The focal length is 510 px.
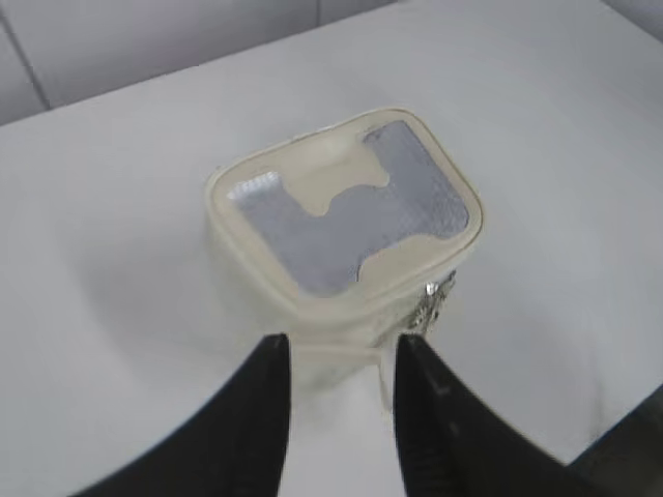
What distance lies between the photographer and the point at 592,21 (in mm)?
770

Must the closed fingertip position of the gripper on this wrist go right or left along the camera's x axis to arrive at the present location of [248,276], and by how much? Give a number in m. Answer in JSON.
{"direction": "left", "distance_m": 0.058}

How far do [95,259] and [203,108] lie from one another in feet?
0.721

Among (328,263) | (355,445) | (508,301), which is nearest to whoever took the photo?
(328,263)

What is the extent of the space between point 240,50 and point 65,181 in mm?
296

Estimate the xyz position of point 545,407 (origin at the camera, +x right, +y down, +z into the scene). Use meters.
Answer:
(0.179, 0.147, 0.431)

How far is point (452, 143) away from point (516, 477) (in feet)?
1.837

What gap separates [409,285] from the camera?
0.327 m

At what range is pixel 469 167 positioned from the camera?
22.72 inches

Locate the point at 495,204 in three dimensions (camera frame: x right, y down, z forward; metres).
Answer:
(0.177, -0.029, 0.550)

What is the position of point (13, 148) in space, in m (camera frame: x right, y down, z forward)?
(-0.331, -0.087, 0.536)

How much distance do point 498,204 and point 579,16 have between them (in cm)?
41.8

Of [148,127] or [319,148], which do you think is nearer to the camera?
[319,148]

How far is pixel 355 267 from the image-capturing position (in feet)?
1.084

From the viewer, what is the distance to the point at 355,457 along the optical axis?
1.297 feet

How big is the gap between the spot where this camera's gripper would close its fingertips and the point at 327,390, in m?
0.318

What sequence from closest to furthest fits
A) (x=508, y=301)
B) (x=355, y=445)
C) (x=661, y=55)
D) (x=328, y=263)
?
(x=328, y=263)
(x=355, y=445)
(x=508, y=301)
(x=661, y=55)

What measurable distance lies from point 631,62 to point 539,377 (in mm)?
514

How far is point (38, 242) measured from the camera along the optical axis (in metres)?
0.475

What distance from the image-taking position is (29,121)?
55.9 centimetres

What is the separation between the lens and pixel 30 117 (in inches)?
22.15

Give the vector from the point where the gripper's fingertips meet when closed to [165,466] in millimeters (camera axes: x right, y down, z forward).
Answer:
(-24, -1, -53)

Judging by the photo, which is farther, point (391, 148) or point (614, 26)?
point (614, 26)

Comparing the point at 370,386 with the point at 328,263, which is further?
the point at 370,386

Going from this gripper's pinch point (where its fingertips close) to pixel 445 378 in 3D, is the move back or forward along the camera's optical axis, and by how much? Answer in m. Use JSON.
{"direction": "back", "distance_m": 0.025}

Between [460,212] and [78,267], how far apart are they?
1.116 ft

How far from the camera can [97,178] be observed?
0.522 meters
